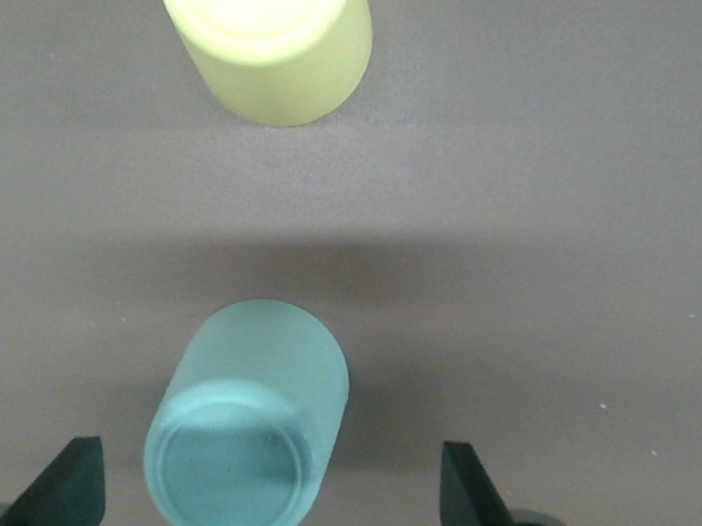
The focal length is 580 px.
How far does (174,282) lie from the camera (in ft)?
0.826

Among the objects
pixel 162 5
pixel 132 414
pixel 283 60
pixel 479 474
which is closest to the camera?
pixel 479 474

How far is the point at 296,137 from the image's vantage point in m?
0.245

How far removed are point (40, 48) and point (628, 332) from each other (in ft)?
0.937

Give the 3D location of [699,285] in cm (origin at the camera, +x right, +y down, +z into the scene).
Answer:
(15.1, 1.0, 25.7)

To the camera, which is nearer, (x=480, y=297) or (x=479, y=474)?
(x=479, y=474)

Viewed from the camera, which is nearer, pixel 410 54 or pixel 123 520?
pixel 410 54

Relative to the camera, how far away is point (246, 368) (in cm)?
18.2

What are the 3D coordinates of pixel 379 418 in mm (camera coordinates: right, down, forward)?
(13, 70, 262)

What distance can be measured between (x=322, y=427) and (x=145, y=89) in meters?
0.160

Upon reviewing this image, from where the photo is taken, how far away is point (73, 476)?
0.419ft

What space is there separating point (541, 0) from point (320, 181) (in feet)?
0.391

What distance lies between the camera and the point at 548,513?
269 millimetres

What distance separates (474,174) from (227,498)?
6.34 inches

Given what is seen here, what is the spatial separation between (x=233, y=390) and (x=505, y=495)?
0.159m

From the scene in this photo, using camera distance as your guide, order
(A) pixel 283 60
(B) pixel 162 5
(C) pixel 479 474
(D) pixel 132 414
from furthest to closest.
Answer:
1. (D) pixel 132 414
2. (B) pixel 162 5
3. (A) pixel 283 60
4. (C) pixel 479 474

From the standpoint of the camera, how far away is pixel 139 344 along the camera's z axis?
255 millimetres

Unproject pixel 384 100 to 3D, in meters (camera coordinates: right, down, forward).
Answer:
(0.014, -0.070, 0.244)

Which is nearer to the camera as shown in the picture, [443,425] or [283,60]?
[283,60]

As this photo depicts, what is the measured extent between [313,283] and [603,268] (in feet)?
0.415

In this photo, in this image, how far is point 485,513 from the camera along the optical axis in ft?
0.390

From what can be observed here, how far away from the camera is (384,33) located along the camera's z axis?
240 mm

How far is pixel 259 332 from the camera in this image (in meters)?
0.214
